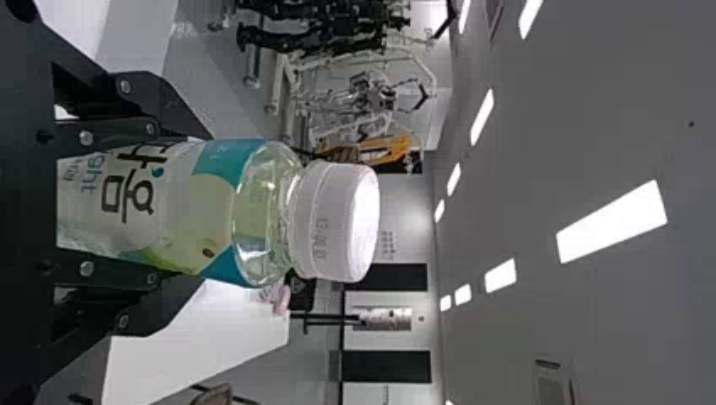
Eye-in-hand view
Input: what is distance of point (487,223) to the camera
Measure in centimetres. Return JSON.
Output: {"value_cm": 531.7}
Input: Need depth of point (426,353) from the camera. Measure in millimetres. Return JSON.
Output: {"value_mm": 7971}
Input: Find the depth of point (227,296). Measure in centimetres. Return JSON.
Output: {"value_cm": 104.9}
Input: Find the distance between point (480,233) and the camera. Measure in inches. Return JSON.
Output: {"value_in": 220.0}
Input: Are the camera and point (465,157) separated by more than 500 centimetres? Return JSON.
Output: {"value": true}
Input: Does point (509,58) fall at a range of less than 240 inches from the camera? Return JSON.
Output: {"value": true}
